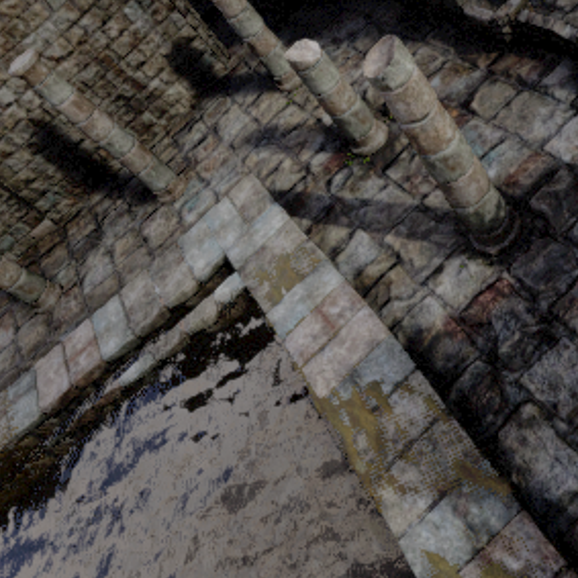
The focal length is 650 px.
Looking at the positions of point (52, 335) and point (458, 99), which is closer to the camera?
point (458, 99)

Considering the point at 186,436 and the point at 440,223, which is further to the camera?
the point at 186,436

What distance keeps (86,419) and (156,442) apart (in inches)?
75.2

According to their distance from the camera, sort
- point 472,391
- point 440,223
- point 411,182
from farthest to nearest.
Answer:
point 411,182 → point 440,223 → point 472,391

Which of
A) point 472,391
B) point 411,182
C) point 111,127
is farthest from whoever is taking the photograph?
point 111,127

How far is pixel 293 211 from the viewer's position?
11391mm

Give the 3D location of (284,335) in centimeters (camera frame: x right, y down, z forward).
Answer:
(-1, 60, 951)

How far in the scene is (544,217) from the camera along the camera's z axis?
8.19 meters

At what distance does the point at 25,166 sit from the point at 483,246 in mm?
11358

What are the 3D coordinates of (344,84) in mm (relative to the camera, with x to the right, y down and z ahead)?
(898, -3295, 10072)

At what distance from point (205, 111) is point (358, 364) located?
9.12 meters

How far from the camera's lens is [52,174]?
15844 millimetres

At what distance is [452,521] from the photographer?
22.7 feet

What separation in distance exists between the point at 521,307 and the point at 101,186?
1160 centimetres

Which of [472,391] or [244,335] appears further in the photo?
[244,335]

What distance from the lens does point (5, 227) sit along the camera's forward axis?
52.1 ft

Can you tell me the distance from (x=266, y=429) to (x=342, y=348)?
1.80 meters

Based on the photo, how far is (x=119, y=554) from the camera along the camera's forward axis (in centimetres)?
1020

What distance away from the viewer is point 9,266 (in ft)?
44.8

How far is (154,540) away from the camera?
32.6 ft

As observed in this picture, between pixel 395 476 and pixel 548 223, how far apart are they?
363 centimetres

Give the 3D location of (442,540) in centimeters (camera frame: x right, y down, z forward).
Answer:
(157, 245, 688)

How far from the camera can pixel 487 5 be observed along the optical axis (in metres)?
10.2
